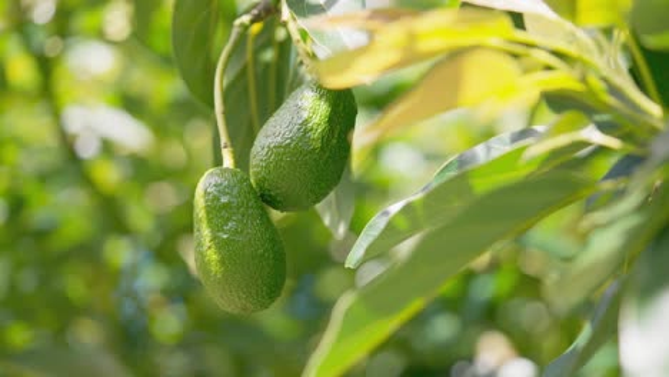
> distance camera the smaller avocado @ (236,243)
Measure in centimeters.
approximately 111.6 cm
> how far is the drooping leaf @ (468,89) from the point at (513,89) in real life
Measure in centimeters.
approximately 2.7 cm
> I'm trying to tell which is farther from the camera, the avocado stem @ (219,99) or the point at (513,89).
the avocado stem @ (219,99)
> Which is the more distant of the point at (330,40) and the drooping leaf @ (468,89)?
the point at (330,40)
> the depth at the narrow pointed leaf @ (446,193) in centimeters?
approximately 92.1 cm
